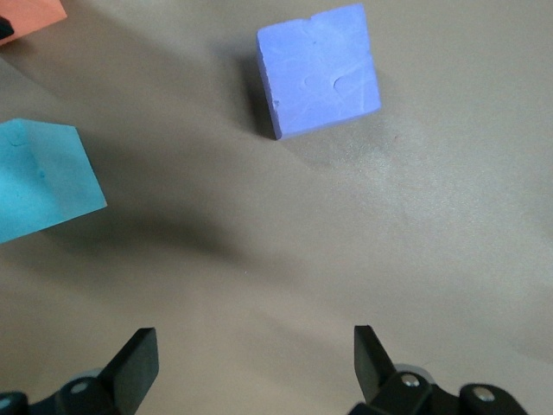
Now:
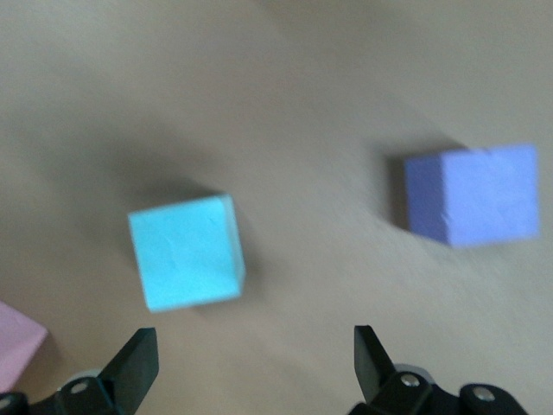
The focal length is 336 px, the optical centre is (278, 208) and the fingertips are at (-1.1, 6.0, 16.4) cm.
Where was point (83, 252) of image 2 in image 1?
out of view
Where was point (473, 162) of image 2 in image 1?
[293, 33]
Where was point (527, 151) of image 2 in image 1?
[353, 13]
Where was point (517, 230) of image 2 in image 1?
[358, 107]
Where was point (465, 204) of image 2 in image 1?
[294, 86]
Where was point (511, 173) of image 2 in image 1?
[339, 41]
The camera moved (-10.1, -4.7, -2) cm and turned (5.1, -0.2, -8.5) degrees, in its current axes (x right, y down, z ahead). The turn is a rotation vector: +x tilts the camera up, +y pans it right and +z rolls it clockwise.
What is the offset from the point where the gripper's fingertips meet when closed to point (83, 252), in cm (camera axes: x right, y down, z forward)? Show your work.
Same point in image 1: out of view, so can't triangulate
Depth ≈ 26.4 cm
Right of the camera ≈ -15.5 cm
Down from the camera ≈ 3.5 cm
Offset = (right, down, depth) − fingertips = (-15.5, 3.5, 26.4) − (-1.1, 6.0, 16.4) = (-14.4, -2.5, 10.0) cm
Between the fingers? no
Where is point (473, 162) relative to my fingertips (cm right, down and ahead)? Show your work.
Same point in image 1: (293, 33)
Lens distortion: small
Corrected for the turn = (293, 33) rotated by (-5.1, 0.2, 8.5) degrees = (316, 73)
Disparity in x = 316 − 473 = -157 px
Pixels from centre = 316 − 278 = 38 px
Depth = (focal length × move right − pixels from centre × move ahead) / disparity = (336 × (-10.1) − 38 × (-2)) / (-157) = (-3393.6 − (-76)) / (-157) = -3317.6 / (-157) = 21.1 cm
Right of the camera ≈ 12.4 cm
Down from the camera ≈ -3.0 cm
Offset = (right, down, depth) − fingertips = (12.4, -3.0, 21.1) − (-1.1, 6.0, 16.4) = (13.5, -9.0, 4.7) cm
Between the fingers? no
